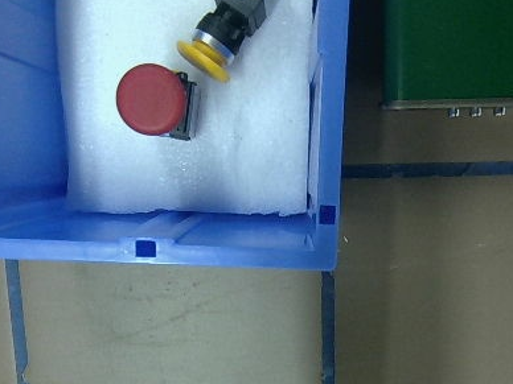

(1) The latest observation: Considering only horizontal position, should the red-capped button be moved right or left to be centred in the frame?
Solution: right
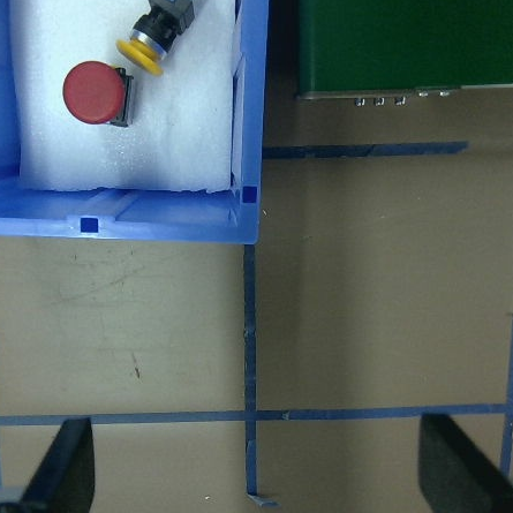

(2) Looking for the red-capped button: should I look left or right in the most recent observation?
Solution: left
